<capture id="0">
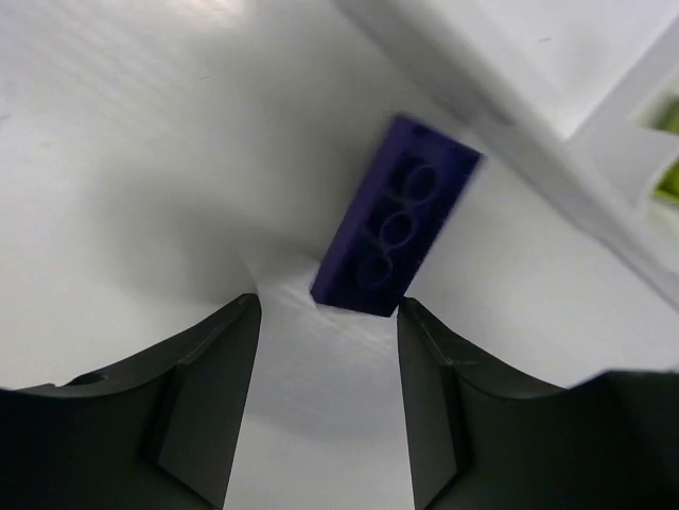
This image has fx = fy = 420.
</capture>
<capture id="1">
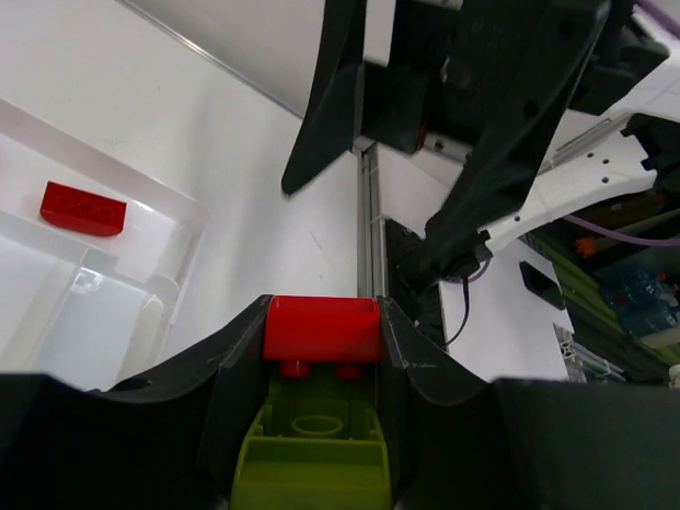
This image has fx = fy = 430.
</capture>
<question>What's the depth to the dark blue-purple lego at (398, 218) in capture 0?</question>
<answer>0.129 m</answer>
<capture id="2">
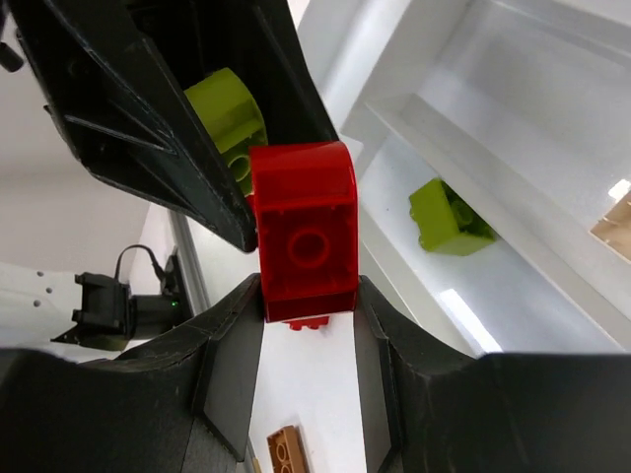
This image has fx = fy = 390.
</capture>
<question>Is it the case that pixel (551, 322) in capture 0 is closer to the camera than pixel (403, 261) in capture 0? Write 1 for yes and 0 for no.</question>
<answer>0</answer>
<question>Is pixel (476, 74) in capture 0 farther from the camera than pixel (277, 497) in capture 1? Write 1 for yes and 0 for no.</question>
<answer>1</answer>
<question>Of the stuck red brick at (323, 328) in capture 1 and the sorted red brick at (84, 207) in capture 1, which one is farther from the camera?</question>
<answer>the sorted red brick</answer>
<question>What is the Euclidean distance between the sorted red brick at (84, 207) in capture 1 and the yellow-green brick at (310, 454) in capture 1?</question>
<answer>0.367 m</answer>
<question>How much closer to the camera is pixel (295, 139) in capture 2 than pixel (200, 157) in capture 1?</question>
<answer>0.368 m</answer>
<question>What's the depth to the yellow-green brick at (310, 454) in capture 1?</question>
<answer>0.087 m</answer>
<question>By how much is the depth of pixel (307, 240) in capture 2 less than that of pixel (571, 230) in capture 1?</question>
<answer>4.520 m</answer>
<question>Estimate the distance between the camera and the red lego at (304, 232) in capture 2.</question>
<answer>0.119 m</answer>
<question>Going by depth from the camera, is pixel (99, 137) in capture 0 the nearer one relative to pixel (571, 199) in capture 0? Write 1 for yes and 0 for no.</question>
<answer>1</answer>
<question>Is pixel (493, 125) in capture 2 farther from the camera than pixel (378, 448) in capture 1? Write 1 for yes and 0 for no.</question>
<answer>1</answer>
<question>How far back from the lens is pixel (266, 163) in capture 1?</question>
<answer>0.591 m</answer>
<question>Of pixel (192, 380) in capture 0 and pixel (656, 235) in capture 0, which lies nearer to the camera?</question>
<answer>pixel (192, 380) in capture 0</answer>
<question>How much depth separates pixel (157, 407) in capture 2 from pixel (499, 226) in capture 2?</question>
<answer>0.114 m</answer>
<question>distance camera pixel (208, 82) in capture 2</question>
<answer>0.138 m</answer>
